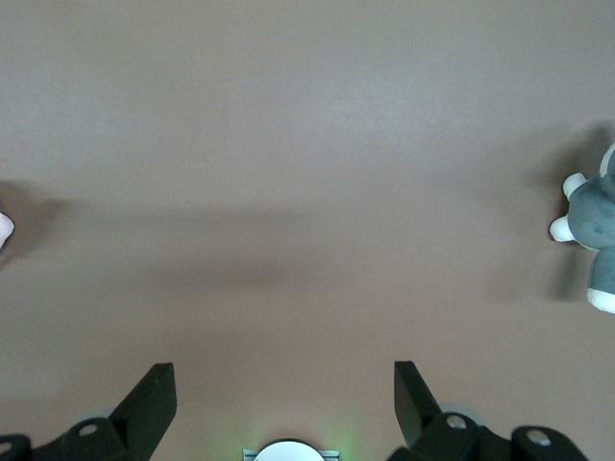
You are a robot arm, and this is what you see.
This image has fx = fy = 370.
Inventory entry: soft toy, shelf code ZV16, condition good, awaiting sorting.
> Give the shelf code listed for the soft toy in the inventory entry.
The shelf code listed for the soft toy is ZV16.
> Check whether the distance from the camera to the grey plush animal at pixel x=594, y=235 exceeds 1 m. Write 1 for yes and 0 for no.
0
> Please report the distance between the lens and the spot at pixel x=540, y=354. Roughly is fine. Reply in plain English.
The spot at pixel x=540, y=354 sits 0.65 m from the camera.
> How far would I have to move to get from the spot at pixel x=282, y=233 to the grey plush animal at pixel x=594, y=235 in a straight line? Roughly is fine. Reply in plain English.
A straight line from the spot at pixel x=282, y=233 to the grey plush animal at pixel x=594, y=235 would be 0.47 m long.
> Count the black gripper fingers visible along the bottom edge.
Two.
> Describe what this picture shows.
Two black gripper fingers reach in at the bottom over a plain beige surface, with a grey-blue and white plush toy partly in view at the right edge and a small white object cut off at the left edge.
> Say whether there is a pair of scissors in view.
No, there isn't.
